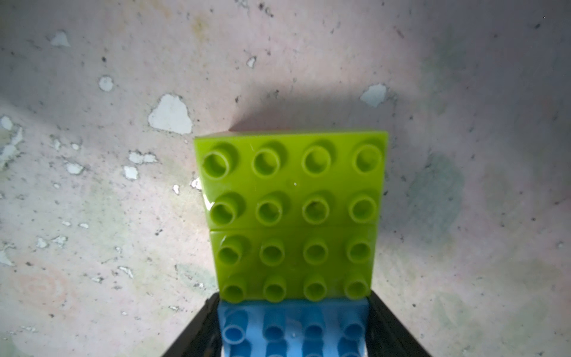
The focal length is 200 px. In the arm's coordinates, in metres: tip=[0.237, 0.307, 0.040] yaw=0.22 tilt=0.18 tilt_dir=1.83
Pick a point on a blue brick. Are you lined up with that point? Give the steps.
Blue brick: at (286, 337)
Where the gripper would land: (289, 298)
Error right in the picture ≈ -0.001 m
Error up in the picture ≈ -0.005 m
Picture right, in the arm's axes = (cos(yaw), sin(yaw)) = (cos(0.22), sin(0.22)) = (0.976, 0.218)
Picture up, in the arm's axes = (-sin(yaw), cos(yaw)) = (-0.218, 0.976)
Move = error right · picture right + error up · picture up = -0.001 · (0.976, 0.218) + (-0.005) · (-0.218, 0.976) = (0.000, -0.005) m
New position = tip + move = (0.237, 0.307) + (0.000, -0.005) = (0.237, 0.302) m
Distance to move = √(0.000² + (-0.005)²) = 0.005 m
Lined up (within 0.02 m)? 0.005 < 0.02, so yes
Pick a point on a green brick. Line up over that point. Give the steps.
Green brick: at (312, 263)
Where the gripper would land: (289, 298)
Error right in the picture ≈ 0.008 m
Error up in the picture ≈ 0.029 m
Picture right, in the arm's axes = (cos(yaw), sin(yaw)) = (cos(0.22), sin(0.22)) = (0.976, 0.218)
Picture up, in the arm's axes = (-sin(yaw), cos(yaw)) = (-0.218, 0.976)
Move = error right · picture right + error up · picture up = 0.008 · (0.976, 0.218) + 0.029 · (-0.218, 0.976) = (0.001, 0.030) m
New position = tip + move = (0.237, 0.307) + (0.001, 0.030) = (0.238, 0.337) m
Distance to move = √(0.001² + 0.030²) = 0.030 m
Lined up before the move (within 0.02 m)? 0.030 ≥ 0.02, so no
